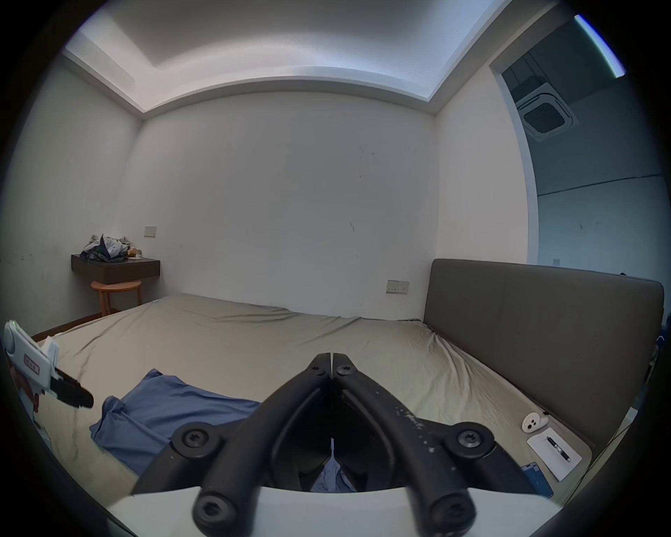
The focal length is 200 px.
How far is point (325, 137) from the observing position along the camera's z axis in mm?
1329

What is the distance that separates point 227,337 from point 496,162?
170.2 cm

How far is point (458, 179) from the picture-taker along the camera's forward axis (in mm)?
1148

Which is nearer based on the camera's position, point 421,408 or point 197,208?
point 421,408

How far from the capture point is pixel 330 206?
1371 millimetres

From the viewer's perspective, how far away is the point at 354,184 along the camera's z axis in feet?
4.495

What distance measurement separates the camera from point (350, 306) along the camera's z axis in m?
1.429

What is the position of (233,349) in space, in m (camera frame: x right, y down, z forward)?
(-0.437, 0.344, 0.732)

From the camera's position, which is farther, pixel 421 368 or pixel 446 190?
pixel 446 190

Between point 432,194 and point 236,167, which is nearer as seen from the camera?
point 236,167

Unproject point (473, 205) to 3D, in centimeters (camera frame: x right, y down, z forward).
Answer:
(86.5, -40.0, 101.1)

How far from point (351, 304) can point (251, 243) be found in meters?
0.853

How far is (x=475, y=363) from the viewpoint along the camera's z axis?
75.5 cm

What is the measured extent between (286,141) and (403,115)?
105.3cm

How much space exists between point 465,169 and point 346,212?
92.0cm

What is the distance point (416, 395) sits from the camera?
56.5cm

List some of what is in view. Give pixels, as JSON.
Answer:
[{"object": "dark shelf", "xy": [115, 271]}]

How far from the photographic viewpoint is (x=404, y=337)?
110.9cm
